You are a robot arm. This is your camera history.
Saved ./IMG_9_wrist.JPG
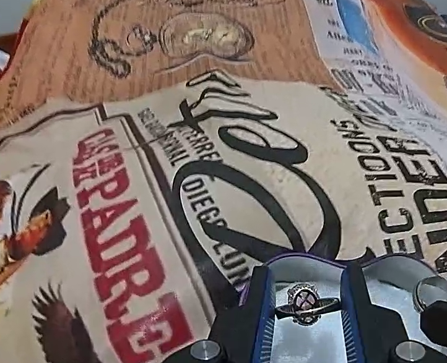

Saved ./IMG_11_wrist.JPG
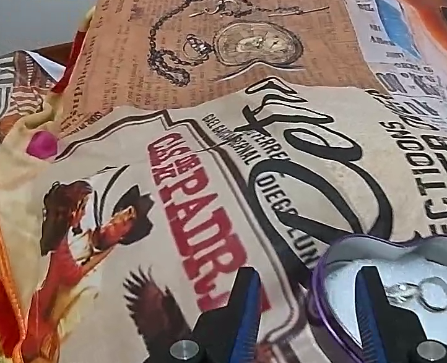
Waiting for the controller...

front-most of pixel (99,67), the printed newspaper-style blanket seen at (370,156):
The printed newspaper-style blanket seen at (370,156).
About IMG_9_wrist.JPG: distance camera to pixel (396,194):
220 millimetres.
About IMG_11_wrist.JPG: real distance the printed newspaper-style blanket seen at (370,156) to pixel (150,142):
228 millimetres.
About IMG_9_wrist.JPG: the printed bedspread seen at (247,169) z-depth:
228 millimetres.
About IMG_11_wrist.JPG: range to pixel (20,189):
377 millimetres.
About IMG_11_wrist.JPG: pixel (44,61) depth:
775 millimetres.
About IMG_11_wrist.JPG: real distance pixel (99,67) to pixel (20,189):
182 millimetres.
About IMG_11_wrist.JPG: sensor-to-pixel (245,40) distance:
536 millimetres.
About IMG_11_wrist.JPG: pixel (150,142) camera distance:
394 millimetres.
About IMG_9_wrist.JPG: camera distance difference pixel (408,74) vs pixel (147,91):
83 millimetres.
